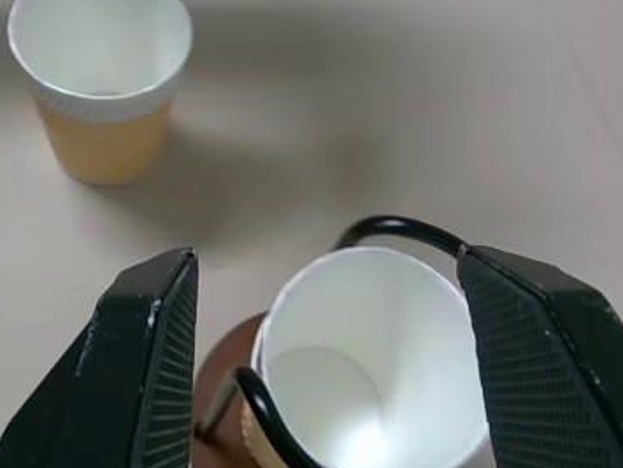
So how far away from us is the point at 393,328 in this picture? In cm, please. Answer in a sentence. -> The z-distance from the camera to the point at 393,328 is 25.8cm.
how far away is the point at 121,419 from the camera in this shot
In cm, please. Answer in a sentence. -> The z-distance from the camera to the point at 121,419 is 6.4cm.
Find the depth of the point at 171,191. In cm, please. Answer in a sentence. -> The estimated depth of the point at 171,191 from the camera is 34.7cm.
